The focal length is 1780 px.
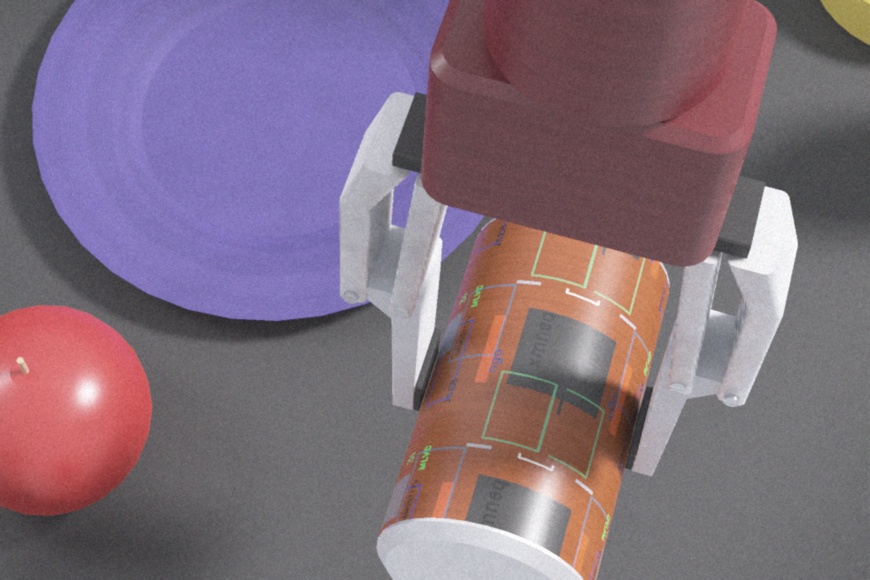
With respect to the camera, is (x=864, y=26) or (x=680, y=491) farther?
(x=864, y=26)

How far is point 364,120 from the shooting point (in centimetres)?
81.3

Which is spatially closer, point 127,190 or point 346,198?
point 346,198

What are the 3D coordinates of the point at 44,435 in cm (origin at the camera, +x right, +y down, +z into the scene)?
(-14.8, 5.5, 67.3)

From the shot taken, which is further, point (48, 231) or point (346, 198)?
point (48, 231)

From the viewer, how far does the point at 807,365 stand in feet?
2.50

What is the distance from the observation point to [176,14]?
83.4 cm

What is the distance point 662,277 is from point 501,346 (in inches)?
2.63

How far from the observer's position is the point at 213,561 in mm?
724

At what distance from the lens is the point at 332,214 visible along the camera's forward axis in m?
0.79

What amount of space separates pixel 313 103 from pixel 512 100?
0.43m

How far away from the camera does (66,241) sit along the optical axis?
0.79 metres

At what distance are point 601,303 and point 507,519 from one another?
0.265ft

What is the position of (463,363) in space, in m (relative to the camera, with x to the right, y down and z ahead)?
(0.009, 0.023, 0.541)

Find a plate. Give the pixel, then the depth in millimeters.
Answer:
[226,140], 808 millimeters

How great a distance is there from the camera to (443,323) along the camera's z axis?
0.77 meters

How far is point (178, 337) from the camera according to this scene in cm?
76.9

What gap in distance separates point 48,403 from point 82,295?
0.367 feet
